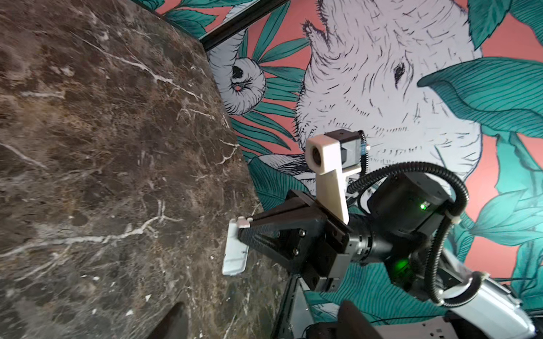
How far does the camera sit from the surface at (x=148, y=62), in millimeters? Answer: Maybe 448 mm.
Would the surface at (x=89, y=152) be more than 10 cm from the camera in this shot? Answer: Yes
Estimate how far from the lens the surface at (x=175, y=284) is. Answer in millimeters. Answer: The camera is 341 mm from the surface at (x=175, y=284).
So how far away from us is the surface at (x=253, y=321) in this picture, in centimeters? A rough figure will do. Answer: Its depth is about 50 cm.
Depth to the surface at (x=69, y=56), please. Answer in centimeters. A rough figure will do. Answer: About 30 cm from the camera.
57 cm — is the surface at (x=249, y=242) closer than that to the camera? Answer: Yes
